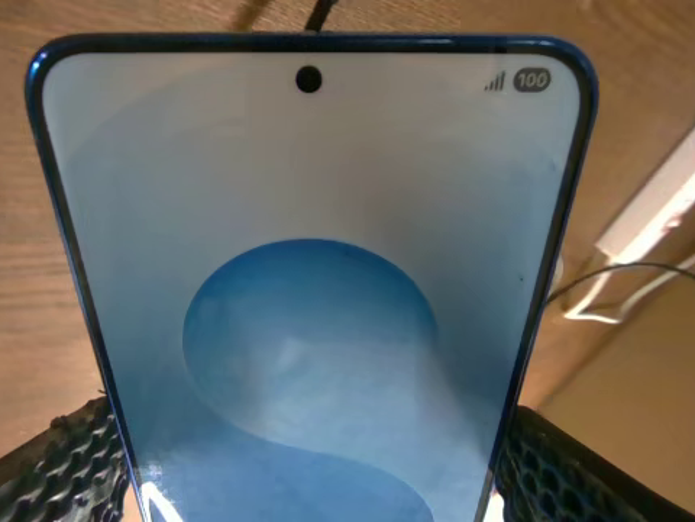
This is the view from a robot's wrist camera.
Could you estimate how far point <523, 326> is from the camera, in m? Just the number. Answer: 0.077
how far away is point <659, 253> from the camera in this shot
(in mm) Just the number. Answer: 580
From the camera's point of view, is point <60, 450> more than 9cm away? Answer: No
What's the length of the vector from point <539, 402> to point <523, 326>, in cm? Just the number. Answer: 82.9
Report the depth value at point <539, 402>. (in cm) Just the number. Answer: 81.6
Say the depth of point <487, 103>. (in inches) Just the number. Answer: 2.4
